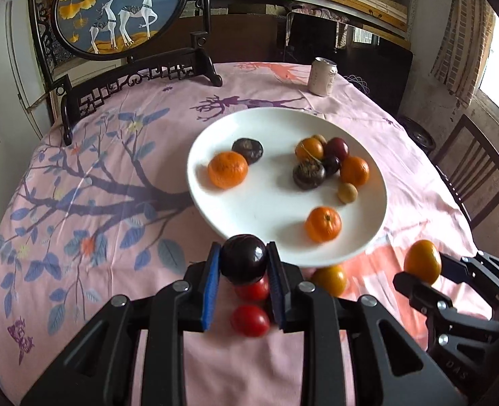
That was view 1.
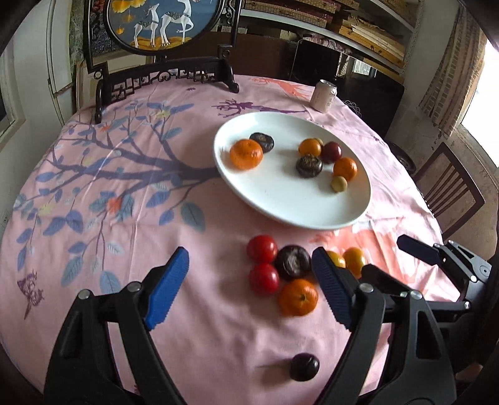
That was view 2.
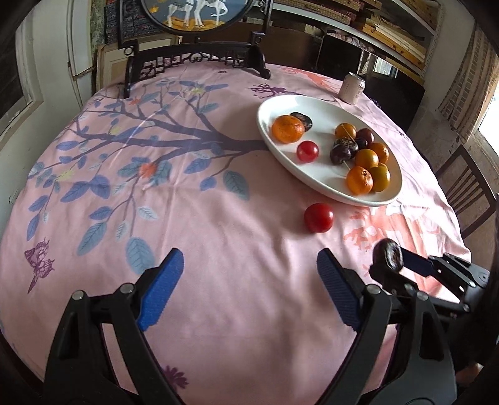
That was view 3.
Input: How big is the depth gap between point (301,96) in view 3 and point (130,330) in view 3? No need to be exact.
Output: approximately 28 centimeters
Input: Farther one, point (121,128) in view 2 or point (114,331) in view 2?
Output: point (121,128) in view 2
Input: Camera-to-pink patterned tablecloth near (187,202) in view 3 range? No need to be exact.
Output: approximately 19 centimeters
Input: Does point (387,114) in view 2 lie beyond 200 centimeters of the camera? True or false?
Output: false
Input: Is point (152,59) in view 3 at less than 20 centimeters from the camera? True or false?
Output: false
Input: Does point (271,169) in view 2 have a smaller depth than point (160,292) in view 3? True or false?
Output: false
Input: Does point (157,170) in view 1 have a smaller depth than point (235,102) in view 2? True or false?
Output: true
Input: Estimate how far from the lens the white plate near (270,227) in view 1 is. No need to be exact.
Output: approximately 22 centimeters
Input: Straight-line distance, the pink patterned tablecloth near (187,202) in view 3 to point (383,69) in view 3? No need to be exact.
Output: approximately 281 centimeters
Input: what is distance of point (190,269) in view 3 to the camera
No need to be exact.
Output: approximately 15 centimeters
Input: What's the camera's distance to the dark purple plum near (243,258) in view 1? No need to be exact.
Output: approximately 11 centimeters
